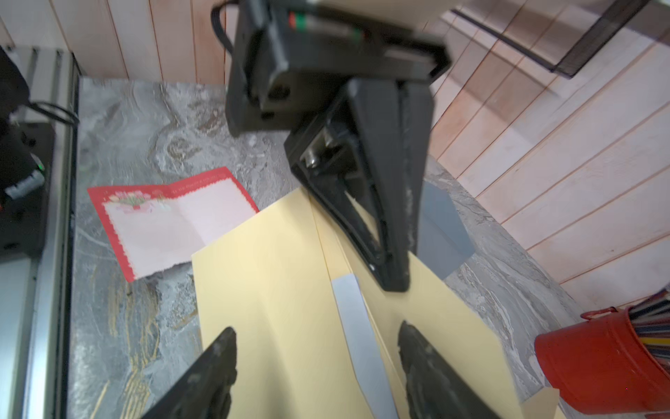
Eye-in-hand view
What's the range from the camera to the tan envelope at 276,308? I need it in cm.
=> Around 13.5 centimetres.
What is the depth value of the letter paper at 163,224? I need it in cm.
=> Its depth is about 28.0 centimetres.
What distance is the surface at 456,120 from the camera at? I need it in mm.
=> Maybe 605 millimetres.
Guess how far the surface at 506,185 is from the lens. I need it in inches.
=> The camera is 21.1 inches from the surface at 506,185.
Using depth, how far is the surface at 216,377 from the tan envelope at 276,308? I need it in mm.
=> About 60 millimetres.
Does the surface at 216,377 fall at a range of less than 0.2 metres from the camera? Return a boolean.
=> true
